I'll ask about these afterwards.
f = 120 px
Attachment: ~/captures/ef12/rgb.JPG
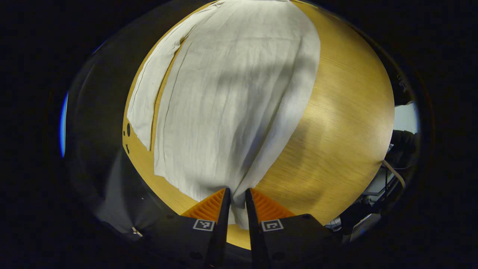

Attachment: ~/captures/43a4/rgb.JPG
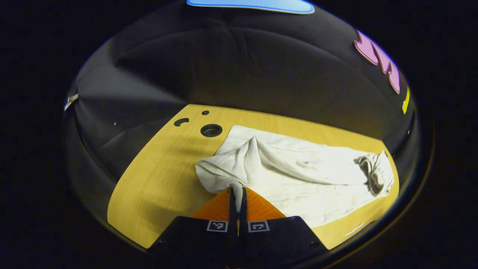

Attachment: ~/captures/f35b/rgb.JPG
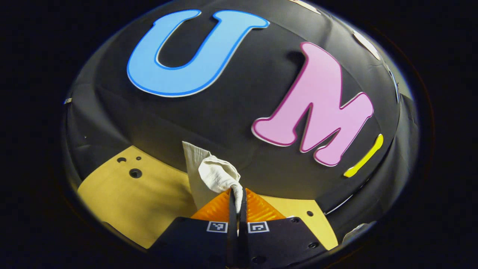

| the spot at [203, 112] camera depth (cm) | 25.0 |
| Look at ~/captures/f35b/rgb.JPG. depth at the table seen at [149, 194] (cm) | 26.7 |
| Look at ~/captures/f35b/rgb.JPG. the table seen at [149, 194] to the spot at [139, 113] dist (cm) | 29.6 |
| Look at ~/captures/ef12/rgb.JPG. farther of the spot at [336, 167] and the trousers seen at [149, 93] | trousers seen at [149, 93] |
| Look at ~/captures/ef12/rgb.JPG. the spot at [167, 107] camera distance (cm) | 17.8 |
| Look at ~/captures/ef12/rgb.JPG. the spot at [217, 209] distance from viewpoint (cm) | 8.5 |
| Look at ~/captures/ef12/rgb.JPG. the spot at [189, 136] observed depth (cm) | 16.1 |
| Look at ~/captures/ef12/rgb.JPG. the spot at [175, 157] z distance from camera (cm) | 17.8 |
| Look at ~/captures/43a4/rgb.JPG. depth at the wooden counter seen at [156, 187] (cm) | 15.5 |
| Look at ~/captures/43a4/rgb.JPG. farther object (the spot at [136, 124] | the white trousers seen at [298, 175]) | spot at [136, 124] |
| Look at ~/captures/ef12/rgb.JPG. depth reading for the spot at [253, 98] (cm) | 12.4 |
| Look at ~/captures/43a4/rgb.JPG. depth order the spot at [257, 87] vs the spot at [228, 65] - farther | spot at [257, 87] |
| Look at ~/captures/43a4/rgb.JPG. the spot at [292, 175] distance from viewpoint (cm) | 19.0 |
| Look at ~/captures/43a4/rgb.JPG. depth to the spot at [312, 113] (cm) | 31.7 |
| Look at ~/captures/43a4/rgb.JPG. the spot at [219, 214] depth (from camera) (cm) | 7.7 |
